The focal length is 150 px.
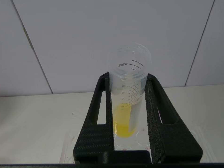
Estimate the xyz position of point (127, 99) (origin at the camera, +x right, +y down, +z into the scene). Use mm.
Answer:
(12, 13, 120)

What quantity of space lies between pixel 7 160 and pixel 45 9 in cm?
32.1

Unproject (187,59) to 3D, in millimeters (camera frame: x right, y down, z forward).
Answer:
(202, -64, 393)

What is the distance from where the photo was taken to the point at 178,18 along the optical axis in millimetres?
323

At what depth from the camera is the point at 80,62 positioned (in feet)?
1.282

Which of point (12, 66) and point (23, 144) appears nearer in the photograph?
point (23, 144)

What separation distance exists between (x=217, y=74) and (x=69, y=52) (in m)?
0.419

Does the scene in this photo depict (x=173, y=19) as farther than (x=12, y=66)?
No

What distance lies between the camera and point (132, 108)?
0.419 ft

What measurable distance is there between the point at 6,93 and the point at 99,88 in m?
0.462

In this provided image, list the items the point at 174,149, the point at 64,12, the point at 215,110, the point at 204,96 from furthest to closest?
1. the point at 204,96
2. the point at 215,110
3. the point at 64,12
4. the point at 174,149

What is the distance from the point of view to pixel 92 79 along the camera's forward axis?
429 millimetres

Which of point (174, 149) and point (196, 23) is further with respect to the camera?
point (196, 23)

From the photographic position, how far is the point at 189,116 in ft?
1.221

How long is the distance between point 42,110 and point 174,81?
0.384 m

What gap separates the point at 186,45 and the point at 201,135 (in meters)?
0.215

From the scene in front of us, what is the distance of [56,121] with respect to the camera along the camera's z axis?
15.15 inches

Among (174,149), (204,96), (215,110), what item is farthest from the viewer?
(204,96)

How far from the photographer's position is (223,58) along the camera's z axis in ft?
1.282

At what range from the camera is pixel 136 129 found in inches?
13.90

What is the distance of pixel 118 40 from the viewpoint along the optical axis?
353mm

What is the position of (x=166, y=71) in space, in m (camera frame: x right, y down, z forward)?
(0.153, -0.035, 0.417)
